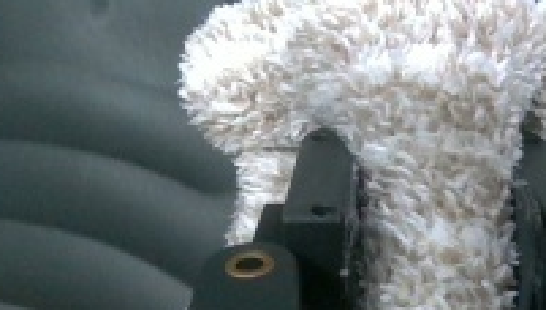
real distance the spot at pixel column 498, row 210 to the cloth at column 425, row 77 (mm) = 23
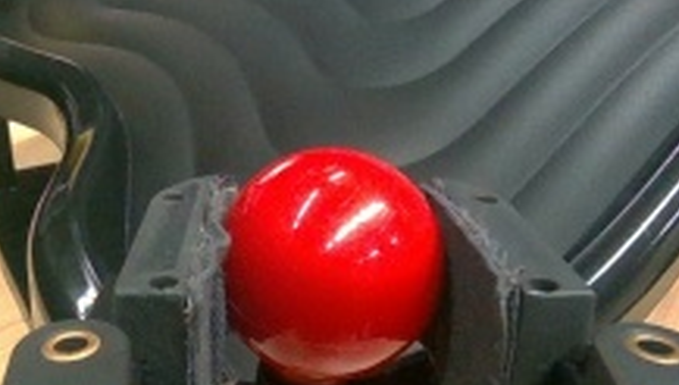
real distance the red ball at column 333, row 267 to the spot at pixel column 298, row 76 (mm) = 122
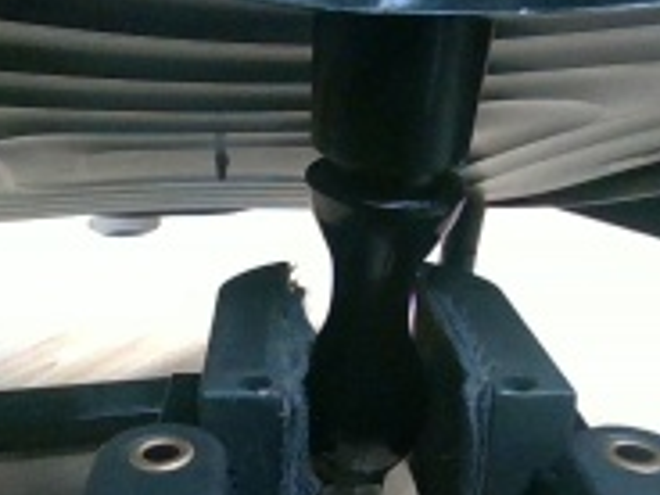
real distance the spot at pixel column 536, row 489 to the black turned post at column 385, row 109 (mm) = 41
